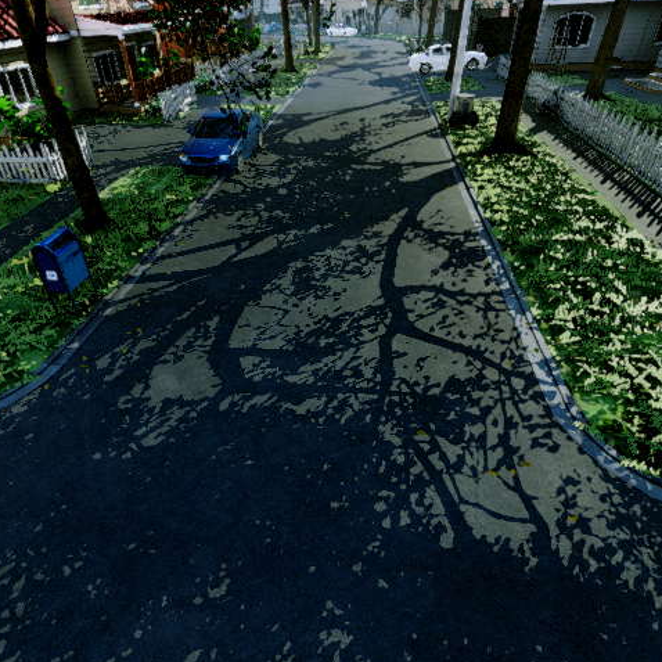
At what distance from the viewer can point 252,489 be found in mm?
4711

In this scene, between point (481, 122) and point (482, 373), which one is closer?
point (482, 373)

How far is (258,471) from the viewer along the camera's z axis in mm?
4884

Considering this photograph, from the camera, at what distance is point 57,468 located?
15.9ft

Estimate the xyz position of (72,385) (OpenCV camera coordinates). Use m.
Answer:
(-3.57, 0.75, 5.88)

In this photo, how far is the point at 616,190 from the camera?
11.1 meters

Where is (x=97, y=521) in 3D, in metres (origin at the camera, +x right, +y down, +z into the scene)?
(-2.36, 1.91, 4.38)

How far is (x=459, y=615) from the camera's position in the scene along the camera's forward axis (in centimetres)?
386

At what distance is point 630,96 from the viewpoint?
759 inches

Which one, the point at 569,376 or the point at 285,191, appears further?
the point at 285,191

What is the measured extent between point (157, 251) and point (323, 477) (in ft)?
21.1

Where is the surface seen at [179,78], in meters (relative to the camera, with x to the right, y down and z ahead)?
(-8.24, -13.73, 22.84)

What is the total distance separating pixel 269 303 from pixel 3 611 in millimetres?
5055

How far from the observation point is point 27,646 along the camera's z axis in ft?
11.6

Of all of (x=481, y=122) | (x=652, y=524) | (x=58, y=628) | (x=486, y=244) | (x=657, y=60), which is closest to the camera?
(x=58, y=628)

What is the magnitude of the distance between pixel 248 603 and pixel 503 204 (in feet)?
32.5

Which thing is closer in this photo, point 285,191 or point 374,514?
point 374,514

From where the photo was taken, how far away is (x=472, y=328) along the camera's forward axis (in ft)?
22.8

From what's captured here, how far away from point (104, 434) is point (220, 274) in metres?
3.86

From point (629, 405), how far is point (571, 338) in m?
1.22

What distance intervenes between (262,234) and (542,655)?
26.8ft

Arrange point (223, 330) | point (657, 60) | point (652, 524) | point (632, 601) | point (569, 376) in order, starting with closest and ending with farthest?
point (632, 601)
point (652, 524)
point (569, 376)
point (223, 330)
point (657, 60)

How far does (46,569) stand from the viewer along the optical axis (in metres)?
4.00
